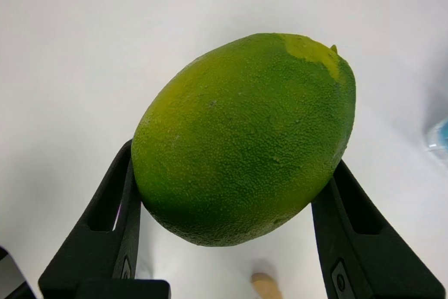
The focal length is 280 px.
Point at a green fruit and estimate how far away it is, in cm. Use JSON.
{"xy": [244, 128], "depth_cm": 7.5}
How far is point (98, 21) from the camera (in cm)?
37.3
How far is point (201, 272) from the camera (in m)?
0.298
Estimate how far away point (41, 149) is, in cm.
35.1
